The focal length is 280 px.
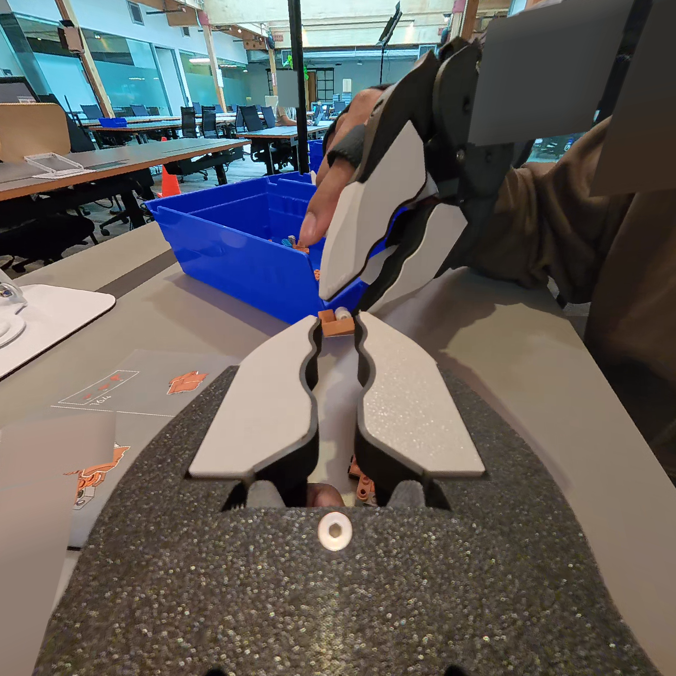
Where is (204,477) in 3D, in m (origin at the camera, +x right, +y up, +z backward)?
(-0.030, -0.031, -0.063)

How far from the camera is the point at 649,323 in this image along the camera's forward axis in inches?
9.57

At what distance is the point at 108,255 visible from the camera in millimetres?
484

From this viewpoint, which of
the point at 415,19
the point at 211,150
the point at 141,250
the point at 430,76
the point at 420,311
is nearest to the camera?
the point at 430,76

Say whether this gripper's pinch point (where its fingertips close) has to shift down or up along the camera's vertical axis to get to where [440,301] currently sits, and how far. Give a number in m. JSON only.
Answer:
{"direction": "up", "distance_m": 0.039}

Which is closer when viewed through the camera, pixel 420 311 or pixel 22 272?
pixel 420 311

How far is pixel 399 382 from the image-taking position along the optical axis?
0.087 metres

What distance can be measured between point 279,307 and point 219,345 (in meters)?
0.077

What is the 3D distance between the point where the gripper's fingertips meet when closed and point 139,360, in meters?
0.242

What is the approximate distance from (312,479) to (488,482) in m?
0.159

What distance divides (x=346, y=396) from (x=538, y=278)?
304 mm

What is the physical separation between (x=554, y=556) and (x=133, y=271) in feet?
1.776

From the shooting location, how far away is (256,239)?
0.268 metres

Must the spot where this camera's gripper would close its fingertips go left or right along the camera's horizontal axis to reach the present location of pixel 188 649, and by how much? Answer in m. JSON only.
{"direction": "left", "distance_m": 0.019}

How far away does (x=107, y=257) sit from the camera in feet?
1.564

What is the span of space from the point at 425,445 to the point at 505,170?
7.07 inches

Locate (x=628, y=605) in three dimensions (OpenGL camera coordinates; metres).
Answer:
(0.151, -0.139, -0.147)

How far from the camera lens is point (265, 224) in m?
0.523

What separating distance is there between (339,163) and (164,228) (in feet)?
1.081

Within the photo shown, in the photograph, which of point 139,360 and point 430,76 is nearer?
point 430,76

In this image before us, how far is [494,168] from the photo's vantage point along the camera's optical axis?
16.4 cm

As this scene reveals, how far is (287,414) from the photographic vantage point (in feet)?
0.253

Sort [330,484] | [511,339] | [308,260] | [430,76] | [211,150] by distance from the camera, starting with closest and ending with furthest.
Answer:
[430,76], [330,484], [308,260], [511,339], [211,150]

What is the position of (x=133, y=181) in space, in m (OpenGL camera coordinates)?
(-1.255, 0.963, -1.742)

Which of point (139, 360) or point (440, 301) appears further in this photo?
point (440, 301)

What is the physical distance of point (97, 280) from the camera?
41.5cm

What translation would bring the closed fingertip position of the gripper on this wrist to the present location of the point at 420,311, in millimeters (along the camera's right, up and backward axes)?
(104, 23, -212)
